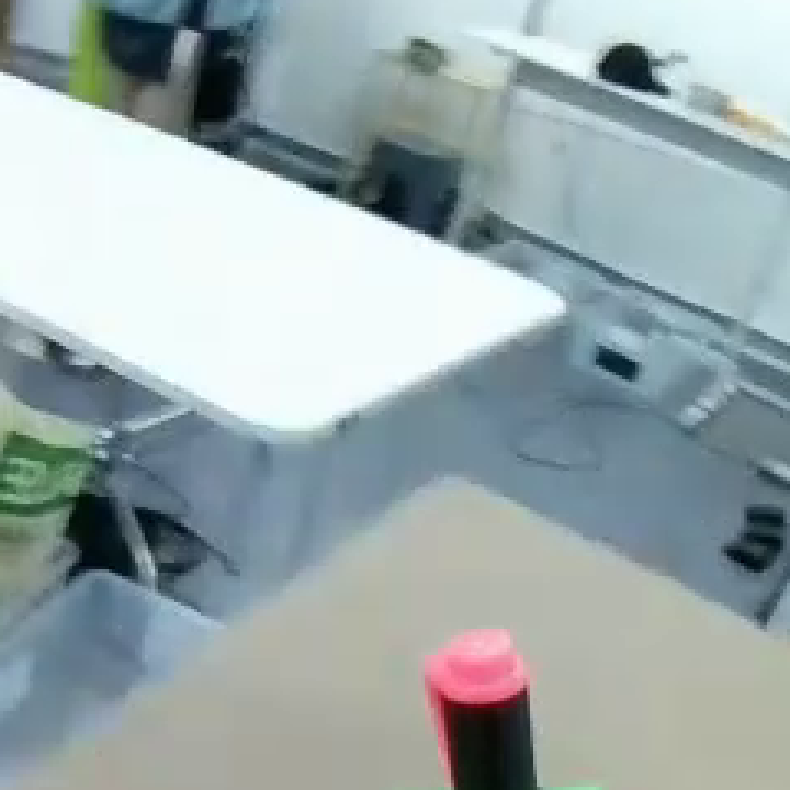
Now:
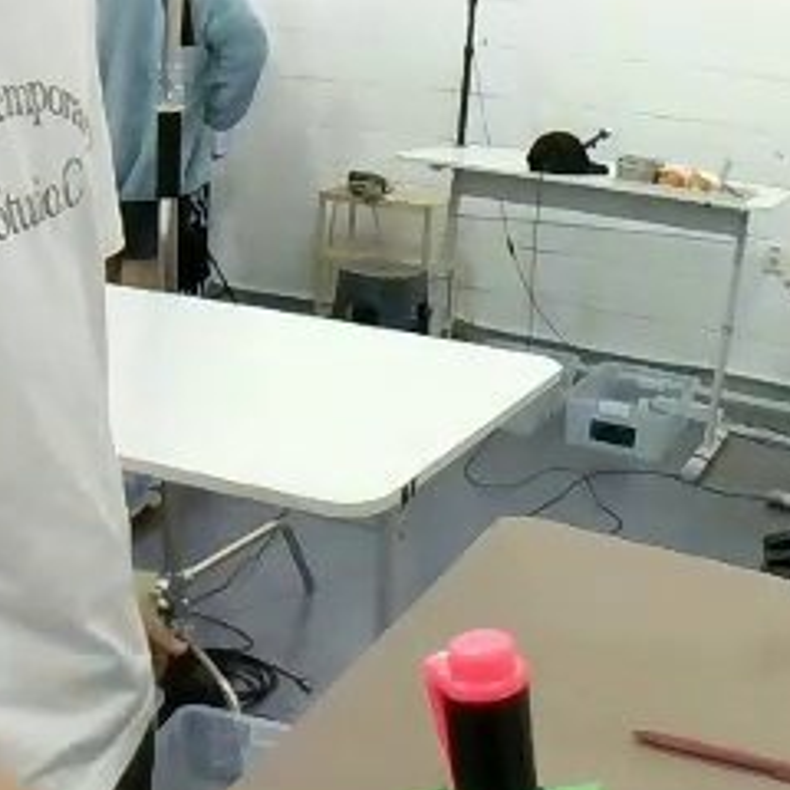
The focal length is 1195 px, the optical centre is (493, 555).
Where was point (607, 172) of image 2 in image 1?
[671, 96]
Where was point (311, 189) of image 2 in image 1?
[368, 46]
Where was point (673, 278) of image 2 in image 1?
[715, 217]
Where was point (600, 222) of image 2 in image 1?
[654, 145]
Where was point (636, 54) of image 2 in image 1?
out of view
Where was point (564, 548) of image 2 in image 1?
[507, 525]
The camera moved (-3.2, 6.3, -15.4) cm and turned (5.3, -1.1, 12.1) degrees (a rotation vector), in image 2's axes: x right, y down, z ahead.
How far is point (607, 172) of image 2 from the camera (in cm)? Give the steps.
Match in image 1: (671, 96)
Lens distortion: too large to triangulate
Depth by eye: about 348.6 cm
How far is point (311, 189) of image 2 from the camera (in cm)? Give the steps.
Match in image 1: (368, 46)
Lens distortion: too large to triangulate
Depth by eye: about 473.7 cm
